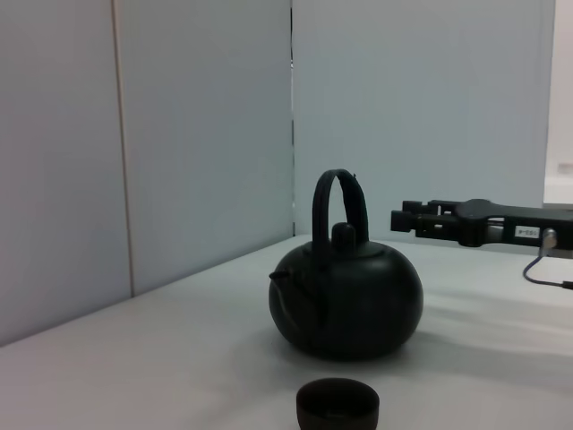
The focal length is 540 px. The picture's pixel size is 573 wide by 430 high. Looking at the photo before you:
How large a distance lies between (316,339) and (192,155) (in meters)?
0.365

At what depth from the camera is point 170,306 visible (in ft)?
1.991

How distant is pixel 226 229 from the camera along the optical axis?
80.1 cm

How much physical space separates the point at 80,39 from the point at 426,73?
1.699 ft

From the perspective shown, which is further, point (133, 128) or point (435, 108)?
point (435, 108)

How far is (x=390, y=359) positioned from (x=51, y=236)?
34.4 centimetres

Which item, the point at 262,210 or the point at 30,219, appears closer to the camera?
the point at 30,219

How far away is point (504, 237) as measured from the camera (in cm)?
44.4

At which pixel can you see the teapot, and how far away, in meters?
(346, 296), 0.426 meters

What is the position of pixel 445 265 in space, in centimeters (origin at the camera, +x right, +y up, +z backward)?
(22.8, -6.7, -75.5)

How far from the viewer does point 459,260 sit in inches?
30.78

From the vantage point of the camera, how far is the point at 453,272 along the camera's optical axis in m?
0.718

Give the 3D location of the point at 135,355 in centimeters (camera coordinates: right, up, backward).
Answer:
(-12.6, -12.0, -47.8)

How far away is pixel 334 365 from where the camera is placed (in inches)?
17.64

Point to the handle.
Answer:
(339,202)

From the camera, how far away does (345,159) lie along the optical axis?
3.047 feet

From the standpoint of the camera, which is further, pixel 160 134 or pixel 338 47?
pixel 338 47

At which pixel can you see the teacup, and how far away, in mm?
[337,403], 360 mm

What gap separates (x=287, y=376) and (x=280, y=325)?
45mm

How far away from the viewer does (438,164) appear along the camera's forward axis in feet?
2.824
